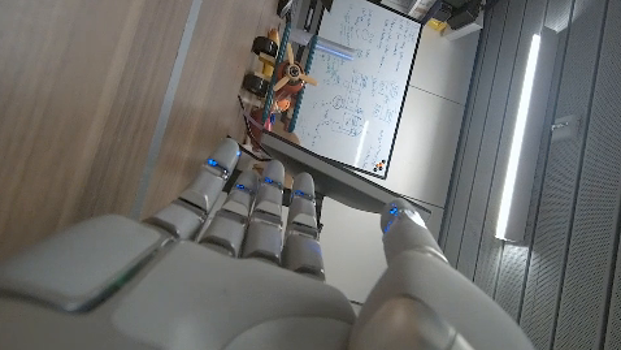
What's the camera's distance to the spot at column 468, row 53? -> It's about 2.641m away.
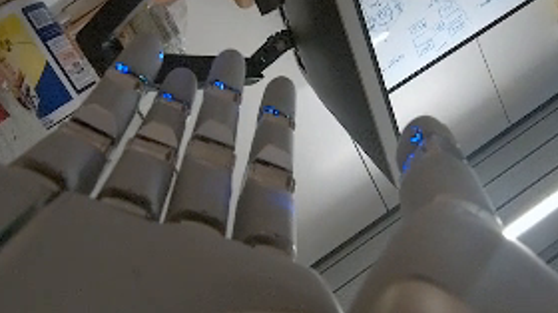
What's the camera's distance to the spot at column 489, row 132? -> It's about 2.622m away.
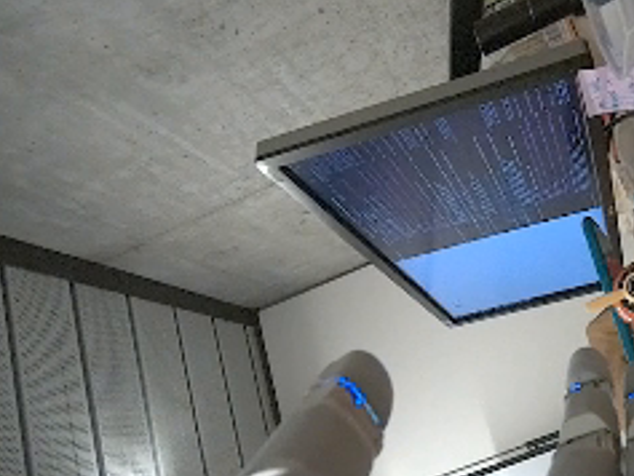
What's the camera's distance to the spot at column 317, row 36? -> It's about 1.472m away.
